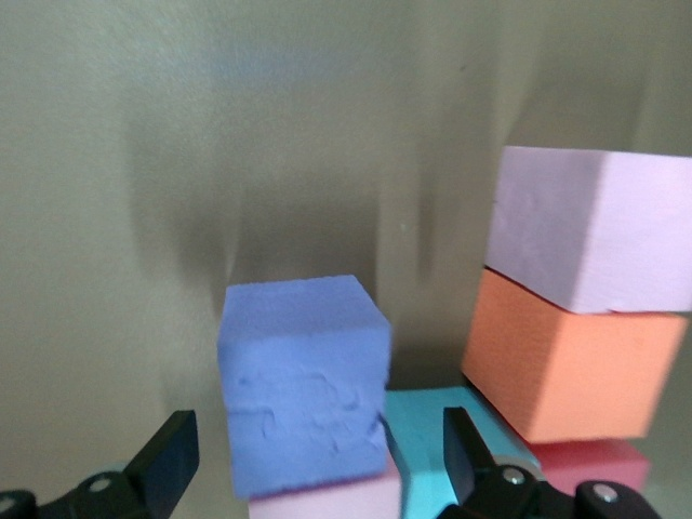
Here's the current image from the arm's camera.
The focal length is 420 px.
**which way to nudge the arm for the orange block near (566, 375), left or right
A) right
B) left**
A) right

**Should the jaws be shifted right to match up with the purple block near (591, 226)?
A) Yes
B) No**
A) Yes

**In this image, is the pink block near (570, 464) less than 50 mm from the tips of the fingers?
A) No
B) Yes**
A) No

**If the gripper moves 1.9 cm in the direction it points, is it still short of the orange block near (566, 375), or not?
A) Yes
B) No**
B) No

